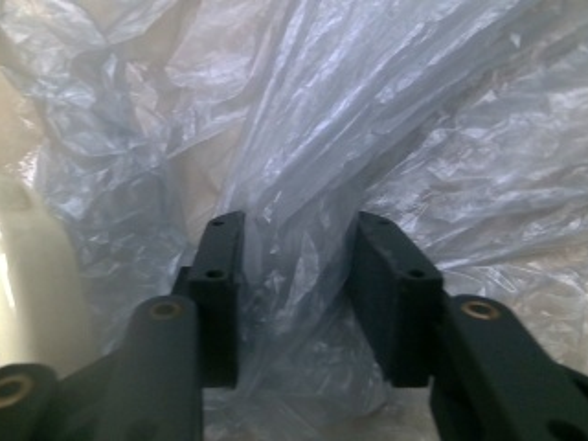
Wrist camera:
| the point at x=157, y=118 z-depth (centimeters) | 10.6 |
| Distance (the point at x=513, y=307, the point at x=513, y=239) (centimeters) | 1.6 |
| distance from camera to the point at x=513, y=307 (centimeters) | 9.6 |
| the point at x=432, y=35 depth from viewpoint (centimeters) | 10.2 |
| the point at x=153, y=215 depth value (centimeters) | 10.1 |
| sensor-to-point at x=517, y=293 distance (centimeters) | 9.7 |
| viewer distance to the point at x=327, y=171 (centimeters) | 9.8 |
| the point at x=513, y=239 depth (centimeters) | 9.8 |
